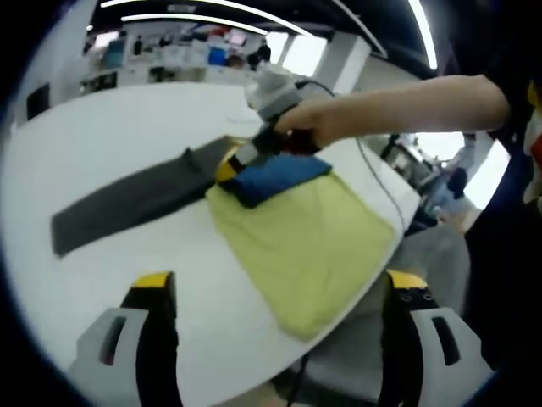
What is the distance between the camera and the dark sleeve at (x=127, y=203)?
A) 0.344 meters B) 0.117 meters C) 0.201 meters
C) 0.201 meters

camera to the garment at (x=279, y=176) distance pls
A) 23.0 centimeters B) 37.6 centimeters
B) 37.6 centimeters

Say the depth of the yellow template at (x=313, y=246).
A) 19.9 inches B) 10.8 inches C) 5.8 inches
B) 10.8 inches

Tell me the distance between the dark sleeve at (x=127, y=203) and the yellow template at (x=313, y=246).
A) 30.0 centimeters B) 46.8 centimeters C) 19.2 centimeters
A) 30.0 centimeters

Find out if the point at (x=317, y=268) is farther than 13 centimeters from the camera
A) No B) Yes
B) Yes

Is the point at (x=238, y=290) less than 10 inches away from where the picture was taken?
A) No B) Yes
B) Yes

